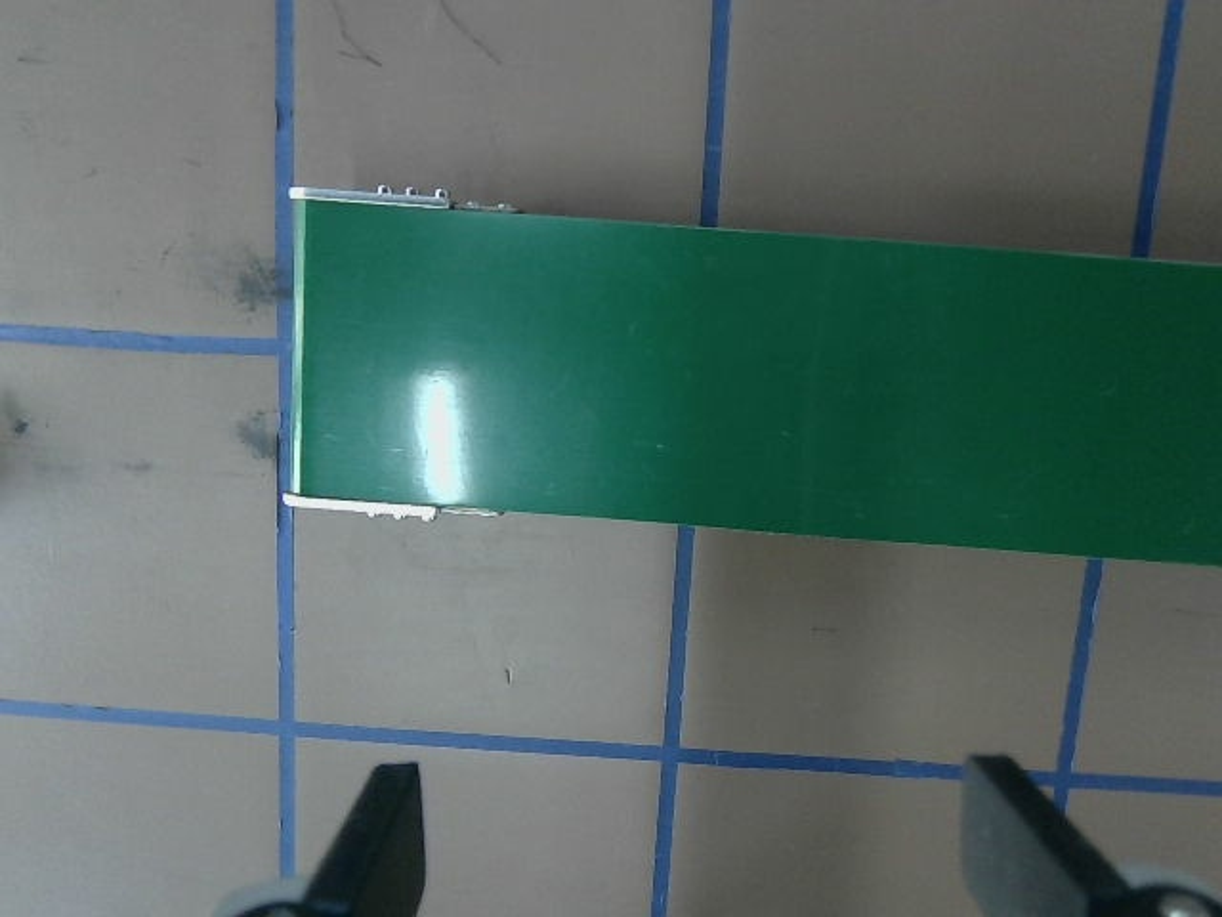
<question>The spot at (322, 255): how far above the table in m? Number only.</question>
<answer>0.071</answer>
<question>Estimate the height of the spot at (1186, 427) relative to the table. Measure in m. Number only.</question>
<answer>0.071</answer>
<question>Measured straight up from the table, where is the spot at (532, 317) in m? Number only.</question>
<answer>0.072</answer>
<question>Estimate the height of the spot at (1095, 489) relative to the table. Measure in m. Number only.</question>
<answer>0.072</answer>
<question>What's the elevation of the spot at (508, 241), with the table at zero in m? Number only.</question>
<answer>0.072</answer>
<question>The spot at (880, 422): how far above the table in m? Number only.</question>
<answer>0.073</answer>
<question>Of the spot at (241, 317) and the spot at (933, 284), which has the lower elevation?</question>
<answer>spot at (241, 317)</answer>
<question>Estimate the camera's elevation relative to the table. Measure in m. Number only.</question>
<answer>0.515</answer>
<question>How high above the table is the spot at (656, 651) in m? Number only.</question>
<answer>0.000</answer>
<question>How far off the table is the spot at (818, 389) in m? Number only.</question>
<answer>0.073</answer>
